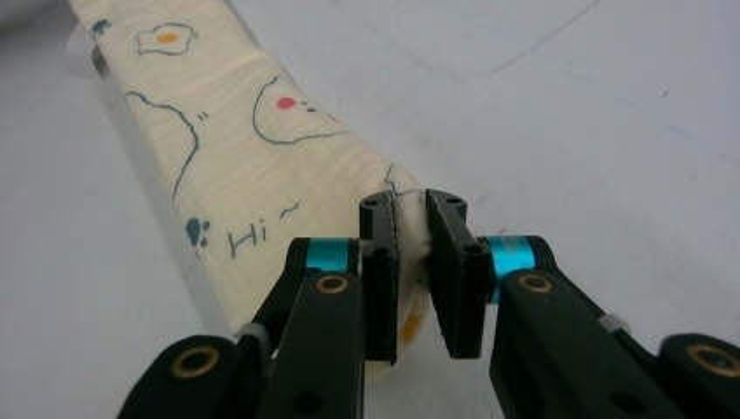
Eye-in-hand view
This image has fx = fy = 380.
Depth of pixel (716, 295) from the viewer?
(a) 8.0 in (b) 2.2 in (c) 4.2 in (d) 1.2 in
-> (c) 4.2 in
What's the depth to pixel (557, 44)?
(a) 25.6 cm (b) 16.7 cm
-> (b) 16.7 cm
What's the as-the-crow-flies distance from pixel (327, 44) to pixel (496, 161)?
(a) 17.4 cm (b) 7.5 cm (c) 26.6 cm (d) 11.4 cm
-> (d) 11.4 cm
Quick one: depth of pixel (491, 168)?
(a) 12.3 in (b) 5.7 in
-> (b) 5.7 in
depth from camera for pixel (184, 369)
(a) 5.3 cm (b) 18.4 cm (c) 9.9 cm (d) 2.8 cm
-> (a) 5.3 cm
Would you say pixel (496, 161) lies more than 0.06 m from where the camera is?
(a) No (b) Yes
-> (b) Yes
